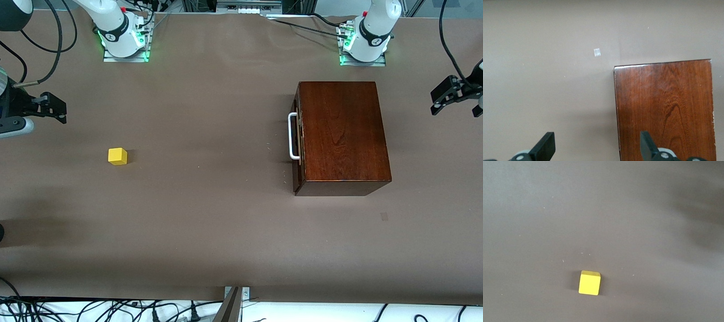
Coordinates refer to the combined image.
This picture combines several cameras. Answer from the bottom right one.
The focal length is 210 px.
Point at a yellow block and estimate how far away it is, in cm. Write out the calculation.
Position in the image: (589, 283)
Opposite edges: (588, 294), (591, 271)
Size in the image = sqrt((591 - 588)^2 + (294 - 271)^2) = 23 px
True size: about 5.8 cm
Distance from the camera = focal length * true size / size in the image = 210 * 5.8 / 23 = 53.0 cm
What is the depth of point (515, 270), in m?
0.564
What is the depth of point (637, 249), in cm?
56.3
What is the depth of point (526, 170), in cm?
51.8
